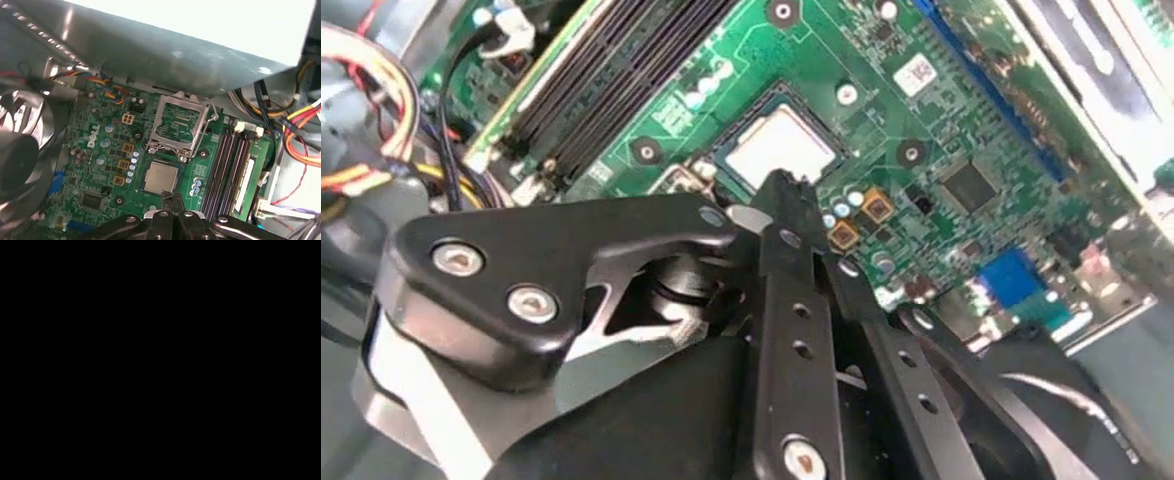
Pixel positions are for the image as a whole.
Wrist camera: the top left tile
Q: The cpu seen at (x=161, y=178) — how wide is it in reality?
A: 3.4 cm
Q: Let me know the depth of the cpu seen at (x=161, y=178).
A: 21.4 cm
